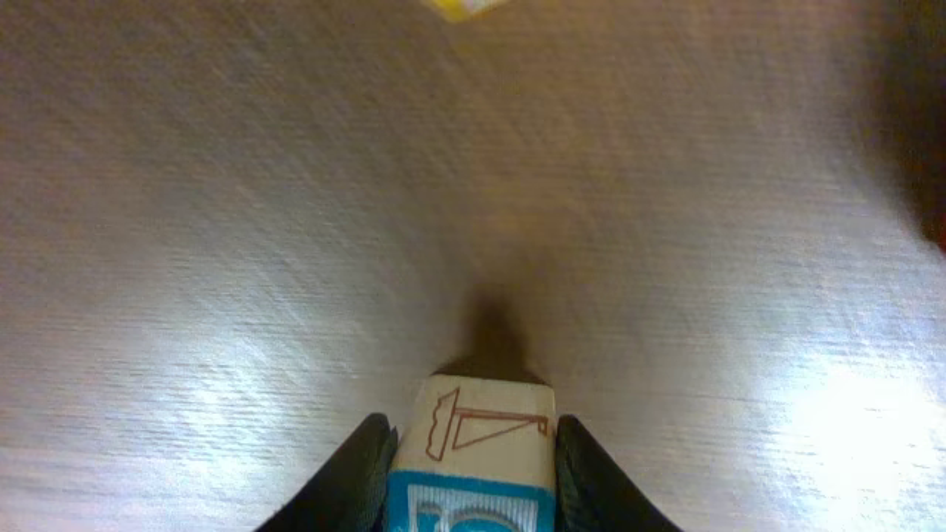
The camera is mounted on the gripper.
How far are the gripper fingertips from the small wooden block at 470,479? About 1.4 centimeters.
